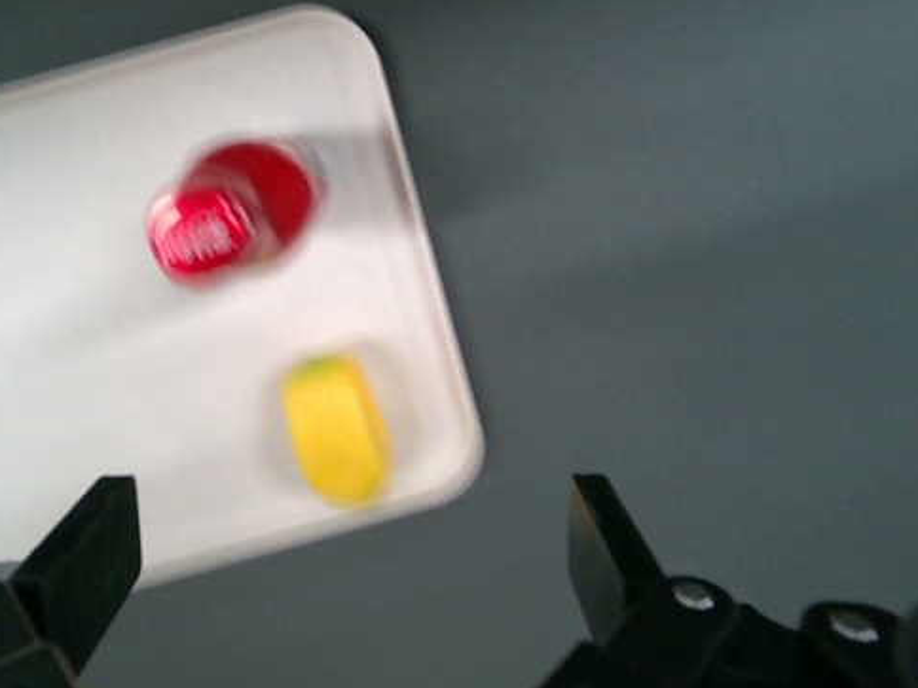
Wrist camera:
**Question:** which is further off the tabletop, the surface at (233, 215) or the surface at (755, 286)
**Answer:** The surface at (233, 215)

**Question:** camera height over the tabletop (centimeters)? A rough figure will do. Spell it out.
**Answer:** Thirty-eight centimetres

